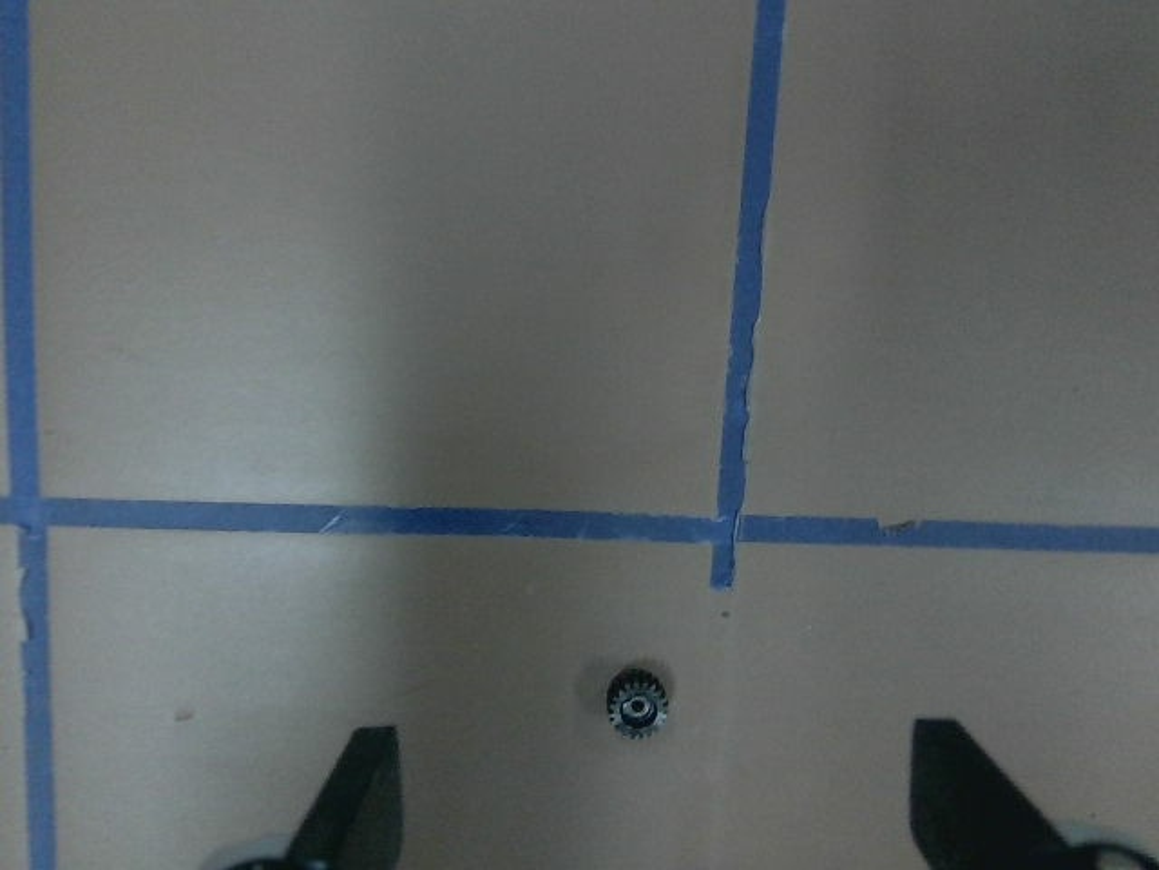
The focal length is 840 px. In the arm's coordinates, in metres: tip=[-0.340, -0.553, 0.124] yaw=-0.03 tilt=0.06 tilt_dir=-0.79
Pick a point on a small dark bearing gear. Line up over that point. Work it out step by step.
Small dark bearing gear: pixel (638, 698)
Spot straight below the gripper: (603, 547)
Gap right in the picture ≈ 0.012 m
Gap up in the picture ≈ -0.055 m
Picture right, in the arm's axes = (cos(yaw), sin(yaw)) = (cos(-0.03), sin(-0.03)) = (1.000, -0.030)
Picture up, in the arm's axes = (-sin(yaw), cos(yaw)) = (0.030, 1.000)
Move = gap right · picture right + gap up · picture up = 0.012 · (1.000, -0.030) + (-0.055) · (0.030, 1.000) = (0.010, -0.055) m
New position = tip + move = (-0.340, -0.553) + (0.010, -0.055) = (-0.330, -0.608) m
Length of the move = √(0.010² + (-0.055)²) = 0.056 m
Already lined up (within 0.02 m)? 0.056 ≥ 0.02, so no
